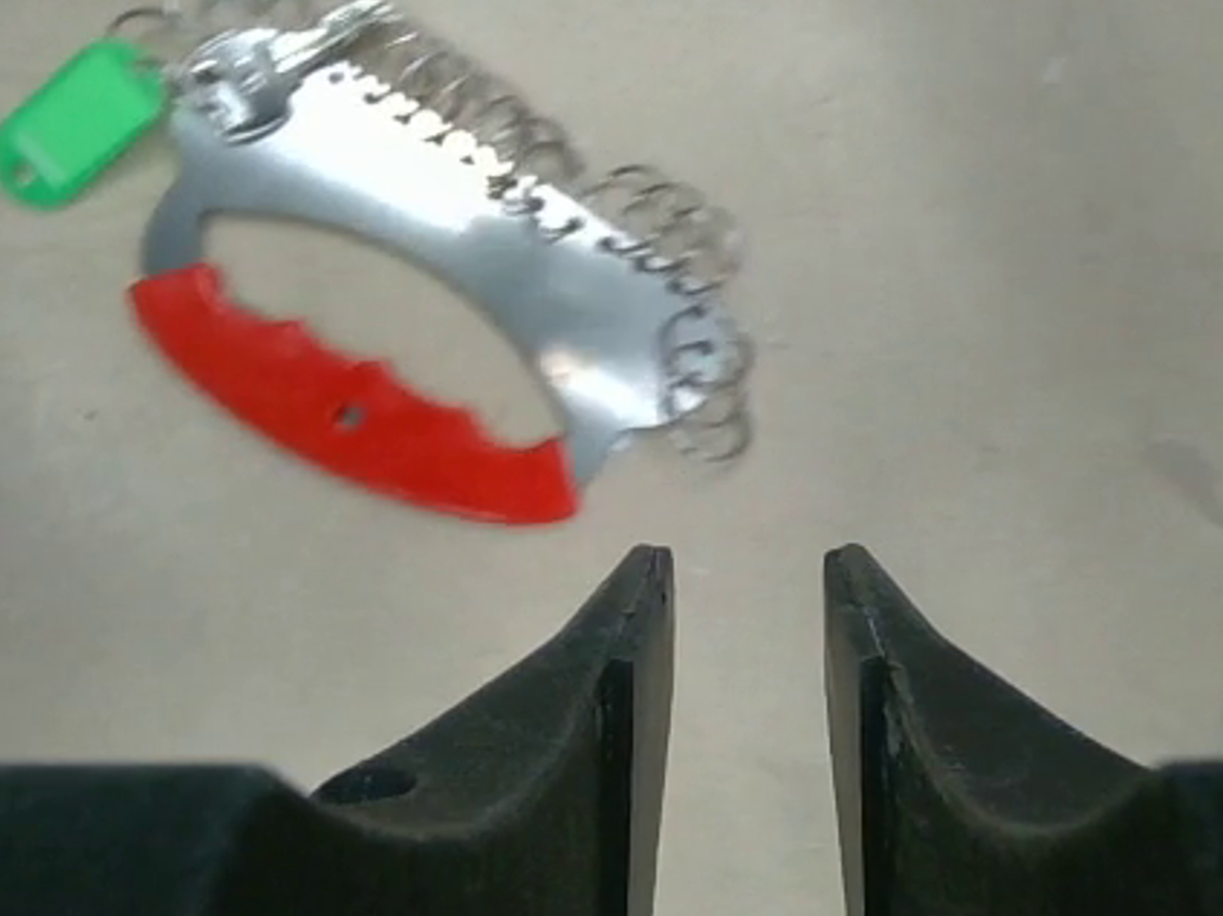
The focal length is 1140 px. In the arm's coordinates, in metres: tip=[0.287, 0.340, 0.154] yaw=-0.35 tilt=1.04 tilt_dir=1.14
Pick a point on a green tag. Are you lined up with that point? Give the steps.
Green tag: pixel (73, 128)
Going straight down, the gripper lands at: (677, 587)
Gap right in the picture ≈ -0.148 m
Gap up in the picture ≈ 0.111 m
Picture right, in the arm's axes = (cos(yaw), sin(yaw)) = (cos(-0.35), sin(-0.35)) = (0.939, -0.343)
Picture up, in the arm's axes = (-sin(yaw), cos(yaw)) = (0.343, 0.939)
Move = gap right · picture right + gap up · picture up = -0.148 · (0.939, -0.343) + 0.111 · (0.343, 0.939) = (-0.101, 0.155) m
Goal = tip + move = (0.287, 0.340) + (-0.101, 0.155) = (0.186, 0.495) m
Length of the move = √((-0.101)² + 0.155²) = 0.185 m
Lined up (within 0.02 m)? 0.185 ≥ 0.02, so no
